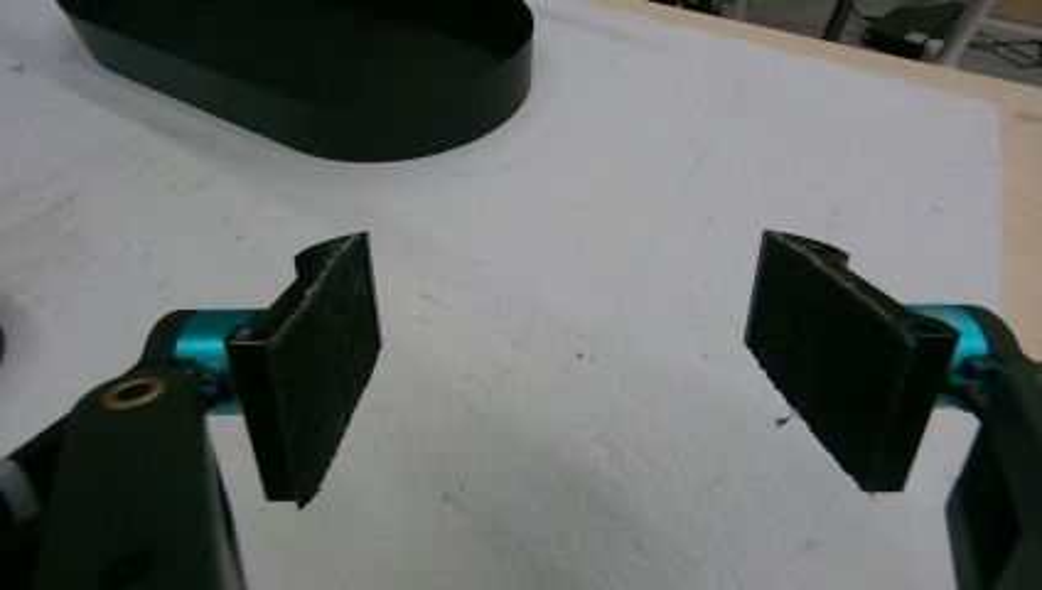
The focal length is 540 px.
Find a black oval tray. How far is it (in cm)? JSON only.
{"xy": [369, 79], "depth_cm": 29.6}
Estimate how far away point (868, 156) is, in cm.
25.2
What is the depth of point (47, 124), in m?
0.268
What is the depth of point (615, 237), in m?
0.215
